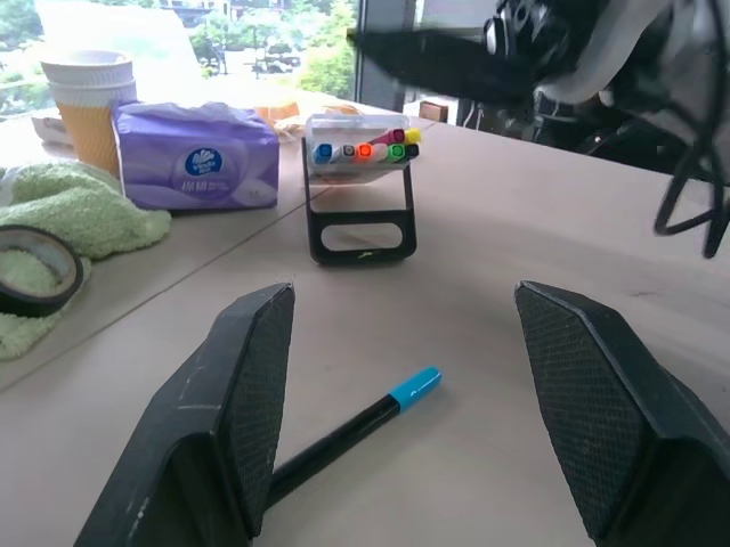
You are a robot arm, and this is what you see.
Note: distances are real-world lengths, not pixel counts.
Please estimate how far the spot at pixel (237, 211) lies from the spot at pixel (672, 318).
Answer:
13.1 inches
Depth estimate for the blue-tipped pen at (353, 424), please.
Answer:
8.0 inches
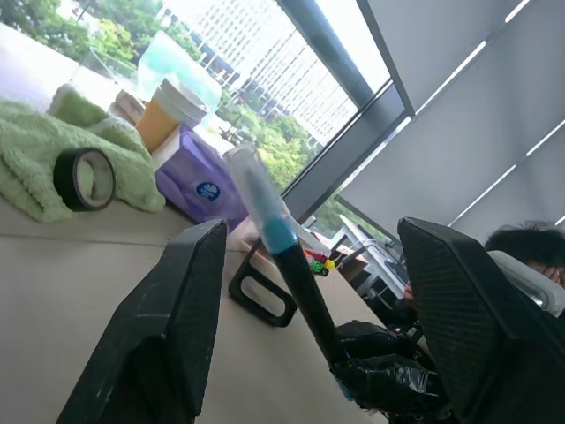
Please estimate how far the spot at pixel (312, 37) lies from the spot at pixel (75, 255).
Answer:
36.3 inches
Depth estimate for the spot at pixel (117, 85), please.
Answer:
18.6 inches
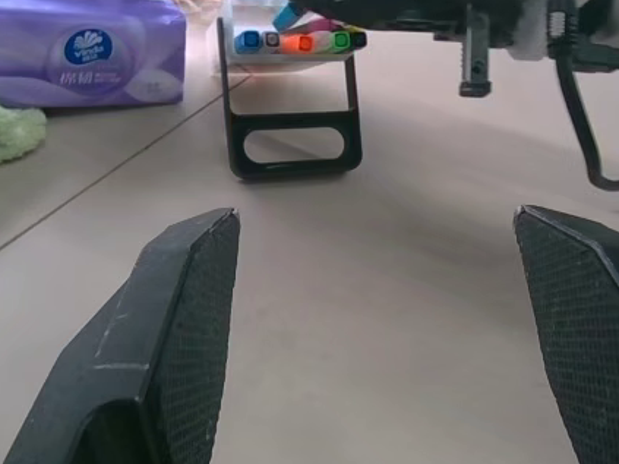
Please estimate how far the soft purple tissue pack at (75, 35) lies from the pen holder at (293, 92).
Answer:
5.4 inches
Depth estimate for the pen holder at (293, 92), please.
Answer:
15.1 inches
